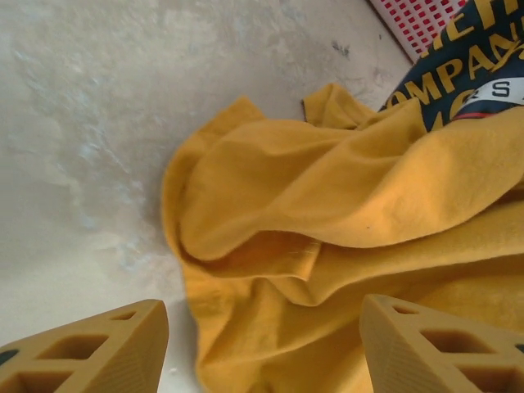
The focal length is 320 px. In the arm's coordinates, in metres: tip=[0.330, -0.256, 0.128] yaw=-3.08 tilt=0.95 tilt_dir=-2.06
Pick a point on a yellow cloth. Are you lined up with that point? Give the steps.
Yellow cloth: pixel (293, 219)
Where the gripper would land if lowered straight down: (145, 303)
Offset right in the picture ~ 0.034 m
Offset up in the picture ~ 0.037 m
Picture right, in the arm's axes = (cos(yaw), sin(yaw)) = (cos(-3.08), sin(-3.08)) = (-0.998, -0.062)
Picture up, in the arm's axes = (-sin(yaw), cos(yaw)) = (0.062, -0.998)
Move = offset right * picture right + offset up * picture up = 0.034 * (-0.998, -0.062) + 0.037 * (0.062, -0.998) = (-0.032, -0.039) m
Target = tip + move = (0.330, -0.256) + (-0.032, -0.039) = (0.298, -0.295) m
Distance to move = sqrt((-0.032)**2 + (-0.039)**2) = 0.050 m
Lined up (within 0.02 m)? 0.050 >= 0.02, so no
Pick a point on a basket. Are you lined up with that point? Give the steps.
Basket: pixel (415, 20)
Where the gripper would land if lowered straight down: (145, 303)
Offset right in the picture ~ 0.273 m
Offset up in the picture ~ 0.327 m
Picture right, in the arm's axes = (cos(yaw), sin(yaw)) = (cos(-3.08), sin(-3.08)) = (-0.998, -0.062)
Picture up, in the arm's axes = (-sin(yaw), cos(yaw)) = (0.062, -0.998)
Move = offset right * picture right + offset up * picture up = 0.273 * (-0.998, -0.062) + 0.327 * (0.062, -0.998) = (-0.252, -0.343) m
Target = tip + move = (0.330, -0.256) + (-0.252, -0.343) = (0.078, -0.599) m
Distance to move = sqrt((-0.252)**2 + (-0.343)**2) = 0.426 m
Lined up (within 0.02 m)? 0.426 >= 0.02, so no
